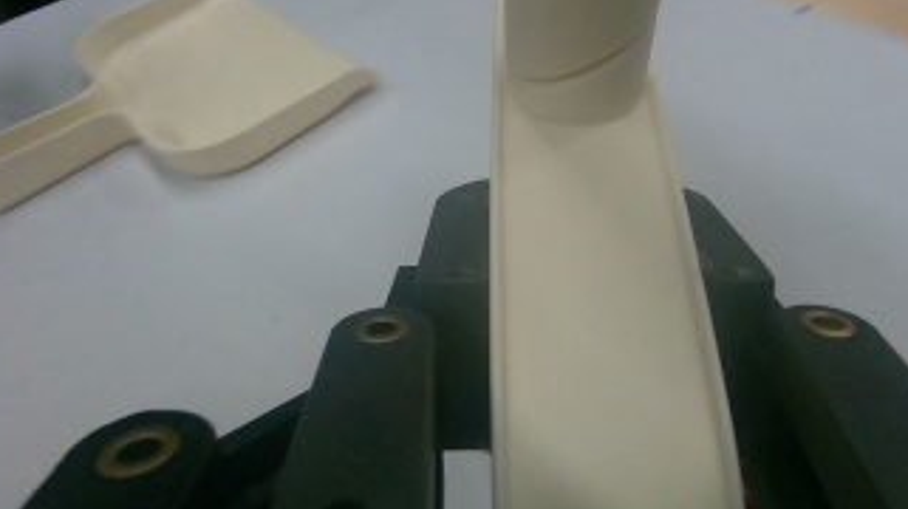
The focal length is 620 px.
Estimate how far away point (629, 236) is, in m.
0.082
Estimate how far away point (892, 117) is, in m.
0.252
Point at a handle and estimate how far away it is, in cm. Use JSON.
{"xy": [9, 165], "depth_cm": 27.6}
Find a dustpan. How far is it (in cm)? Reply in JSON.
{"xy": [216, 80], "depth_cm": 33.2}
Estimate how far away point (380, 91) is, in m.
0.308
